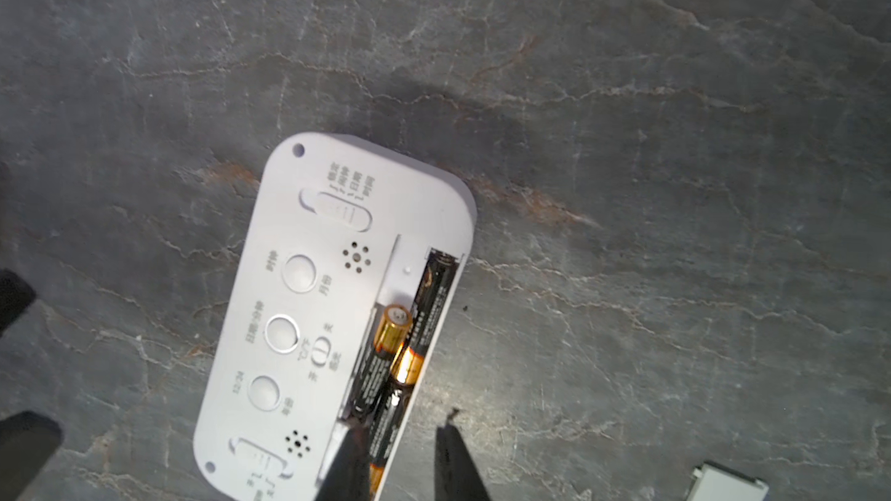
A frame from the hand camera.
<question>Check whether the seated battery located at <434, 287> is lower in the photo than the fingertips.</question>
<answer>No</answer>
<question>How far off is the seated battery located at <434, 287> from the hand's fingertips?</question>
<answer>5.3 cm</answer>
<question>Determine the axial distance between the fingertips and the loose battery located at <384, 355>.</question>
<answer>4.4 cm</answer>
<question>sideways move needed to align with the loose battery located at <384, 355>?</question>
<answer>Left: 0.5 cm</answer>
